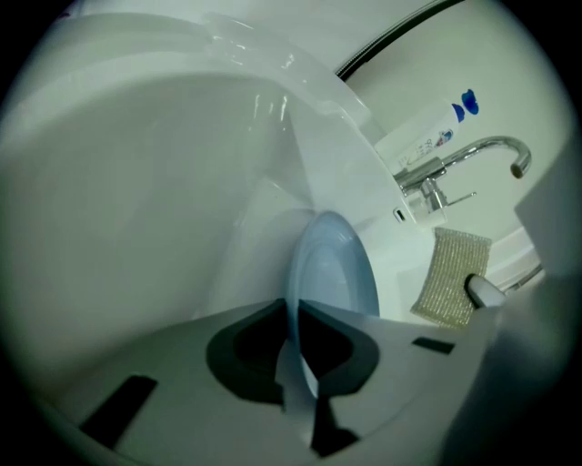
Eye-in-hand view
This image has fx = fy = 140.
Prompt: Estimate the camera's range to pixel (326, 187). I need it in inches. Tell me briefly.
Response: From where the picture was taken, pixel (326, 187) is about 7.8 inches away.

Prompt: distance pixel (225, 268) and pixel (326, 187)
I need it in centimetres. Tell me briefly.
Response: From pixel (225, 268) to pixel (326, 187) it is 17.5 centimetres.

